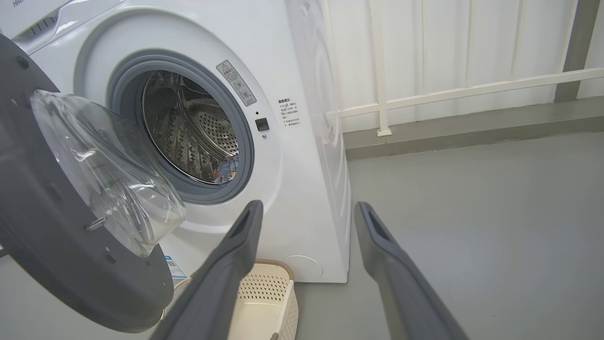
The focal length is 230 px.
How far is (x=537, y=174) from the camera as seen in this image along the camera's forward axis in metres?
0.775

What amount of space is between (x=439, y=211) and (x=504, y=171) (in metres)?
0.342

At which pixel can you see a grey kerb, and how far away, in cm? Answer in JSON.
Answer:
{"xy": [472, 129], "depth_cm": 103.1}

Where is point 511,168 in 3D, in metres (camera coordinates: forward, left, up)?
(0.834, -0.763, 0.010)

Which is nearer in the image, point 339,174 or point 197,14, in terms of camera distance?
point 197,14

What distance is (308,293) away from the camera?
581 millimetres

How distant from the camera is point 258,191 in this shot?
49.2cm

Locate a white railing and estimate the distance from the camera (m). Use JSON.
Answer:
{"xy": [378, 70], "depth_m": 1.049}

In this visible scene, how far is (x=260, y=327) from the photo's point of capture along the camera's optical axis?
0.536 metres

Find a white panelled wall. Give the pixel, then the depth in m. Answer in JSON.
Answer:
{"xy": [448, 43], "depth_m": 0.976}

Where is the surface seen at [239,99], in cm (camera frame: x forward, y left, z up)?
(40.0, 11.3, 12.4)

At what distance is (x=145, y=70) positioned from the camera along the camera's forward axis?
40.3 cm

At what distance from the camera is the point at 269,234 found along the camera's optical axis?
518 mm

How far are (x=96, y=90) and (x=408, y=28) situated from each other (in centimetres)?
111.7

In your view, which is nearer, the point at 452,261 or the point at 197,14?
the point at 197,14

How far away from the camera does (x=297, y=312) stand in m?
0.494

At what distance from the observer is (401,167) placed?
1025mm

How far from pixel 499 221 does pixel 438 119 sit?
2.318ft

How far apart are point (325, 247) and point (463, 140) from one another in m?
0.918
